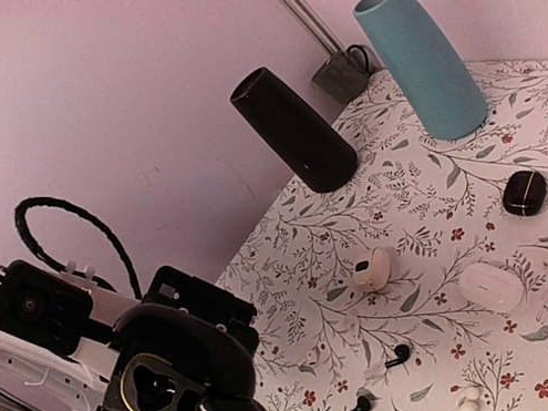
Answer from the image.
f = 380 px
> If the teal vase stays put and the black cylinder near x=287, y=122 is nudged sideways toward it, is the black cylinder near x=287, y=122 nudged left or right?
right
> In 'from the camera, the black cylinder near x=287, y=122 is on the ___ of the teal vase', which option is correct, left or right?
left
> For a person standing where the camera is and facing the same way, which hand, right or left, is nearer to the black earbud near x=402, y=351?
right
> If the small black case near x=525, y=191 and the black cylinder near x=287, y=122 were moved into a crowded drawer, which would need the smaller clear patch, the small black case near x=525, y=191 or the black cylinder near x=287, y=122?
the small black case
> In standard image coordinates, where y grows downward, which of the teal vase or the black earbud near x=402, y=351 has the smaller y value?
the teal vase
